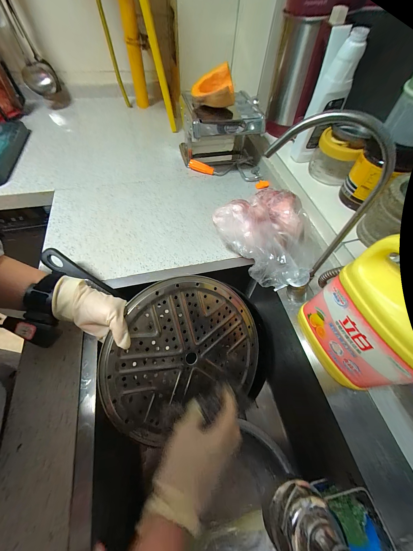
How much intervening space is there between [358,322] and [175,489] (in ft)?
0.898

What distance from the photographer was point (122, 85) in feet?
2.941

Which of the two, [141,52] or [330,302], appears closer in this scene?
[330,302]

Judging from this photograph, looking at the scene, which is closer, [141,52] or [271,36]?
[271,36]

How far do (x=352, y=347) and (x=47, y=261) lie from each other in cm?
51.1

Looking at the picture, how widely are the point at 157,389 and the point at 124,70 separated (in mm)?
1185

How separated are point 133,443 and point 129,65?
121.5 centimetres

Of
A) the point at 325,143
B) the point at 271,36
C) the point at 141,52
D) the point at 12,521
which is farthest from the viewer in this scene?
the point at 141,52

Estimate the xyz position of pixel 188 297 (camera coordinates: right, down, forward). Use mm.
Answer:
(-31, 38, 361)

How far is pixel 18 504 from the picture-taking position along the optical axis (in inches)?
9.91

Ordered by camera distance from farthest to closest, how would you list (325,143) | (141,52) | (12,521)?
(141,52), (325,143), (12,521)

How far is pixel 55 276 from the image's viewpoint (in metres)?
0.318

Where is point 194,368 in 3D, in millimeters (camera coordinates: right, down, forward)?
(-20, 161, 359)

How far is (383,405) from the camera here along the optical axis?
1.099 feet

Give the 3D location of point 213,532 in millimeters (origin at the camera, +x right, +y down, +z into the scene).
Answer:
(13, 462, 374)

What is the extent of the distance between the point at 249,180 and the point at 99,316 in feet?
1.826

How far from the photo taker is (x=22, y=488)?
25.8 cm

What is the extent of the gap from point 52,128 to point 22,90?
8.95 inches

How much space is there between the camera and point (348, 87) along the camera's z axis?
1.298 ft

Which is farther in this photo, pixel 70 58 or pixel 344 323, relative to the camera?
pixel 70 58

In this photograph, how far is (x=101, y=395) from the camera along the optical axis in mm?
298

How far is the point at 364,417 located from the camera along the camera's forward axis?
333mm

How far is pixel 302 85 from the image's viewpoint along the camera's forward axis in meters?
0.508
